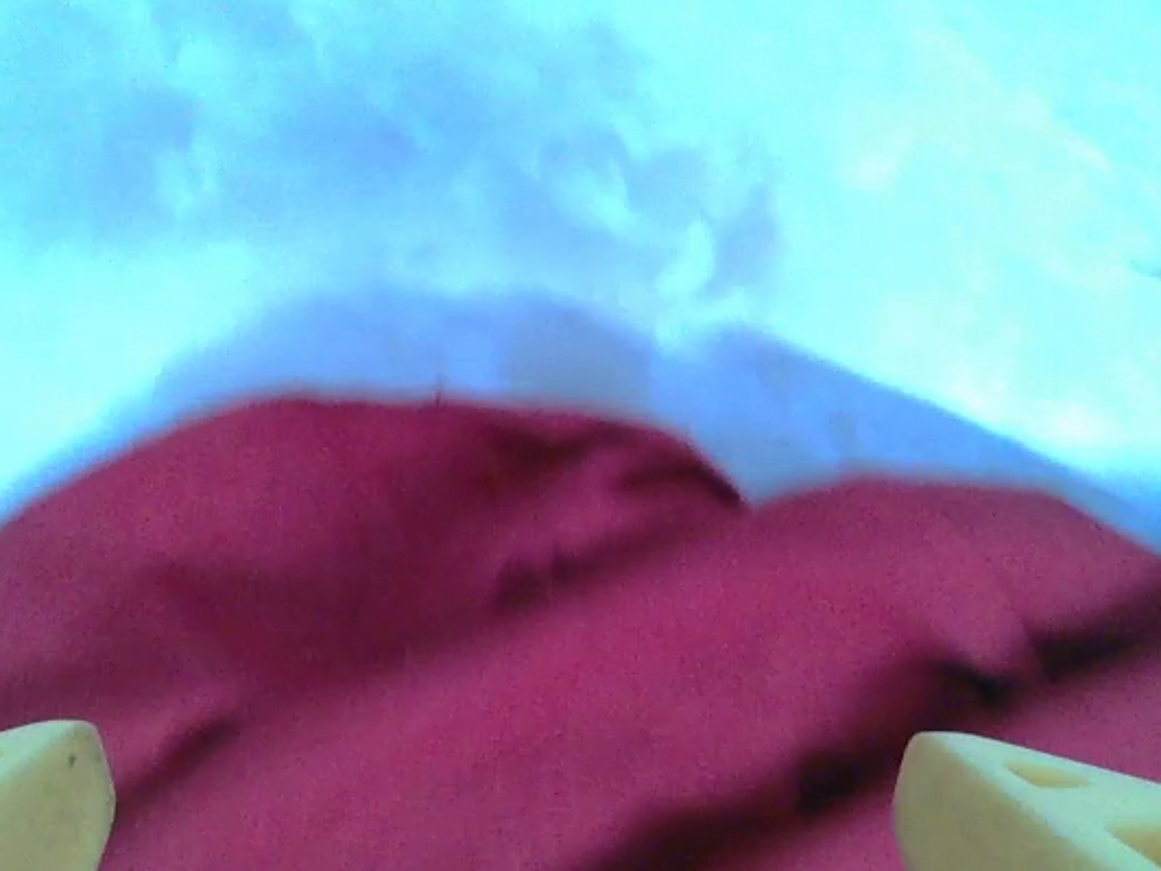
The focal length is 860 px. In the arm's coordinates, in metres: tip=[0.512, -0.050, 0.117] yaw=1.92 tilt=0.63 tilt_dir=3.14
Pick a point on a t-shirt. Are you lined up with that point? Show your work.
T-shirt: pixel (533, 693)
Going straight down, the gripper lands at: (399, 680)
Offset right in the image ≈ 0.028 m
Offset up in the image ≈ -0.003 m
Image right, in the arm's axes = (cos(yaw), sin(yaw)) = (cos(1.92), sin(1.92)) = (-0.342, 0.940)
Image up, in the arm's axes = (-sin(yaw), cos(yaw)) = (-0.940, -0.342)
Move = offset right × image right + offset up × image up = 0.028 × (-0.342, 0.940) + (-0.003) × (-0.940, -0.342) = (-0.007, 0.027) m
Target = tip + move = (0.512, -0.050) + (-0.007, 0.027) = (0.505, -0.023) m
Distance to move = √((-0.007)² + 0.027²) = 0.028 m
Lined up (within 0.02 m)? 0.028 ≥ 0.02, so no
